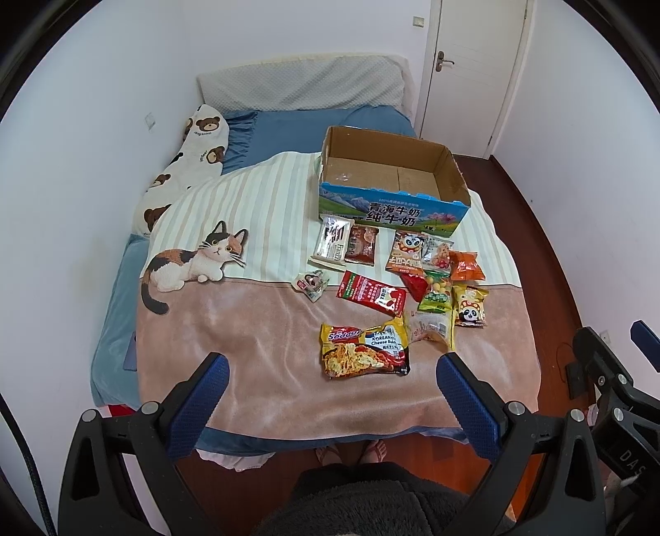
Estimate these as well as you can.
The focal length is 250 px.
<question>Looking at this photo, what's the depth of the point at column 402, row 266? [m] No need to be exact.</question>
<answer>0.44 m, roughly.</answer>
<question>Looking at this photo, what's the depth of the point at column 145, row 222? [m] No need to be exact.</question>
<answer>0.75 m, roughly.</answer>
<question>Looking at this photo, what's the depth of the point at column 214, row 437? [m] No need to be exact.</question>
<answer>0.31 m, roughly.</answer>
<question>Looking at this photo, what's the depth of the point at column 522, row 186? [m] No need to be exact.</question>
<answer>1.63 m, roughly.</answer>
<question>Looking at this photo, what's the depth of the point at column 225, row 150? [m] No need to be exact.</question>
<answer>1.09 m, roughly.</answer>
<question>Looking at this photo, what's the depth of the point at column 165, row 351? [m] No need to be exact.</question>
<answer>0.35 m, roughly.</answer>
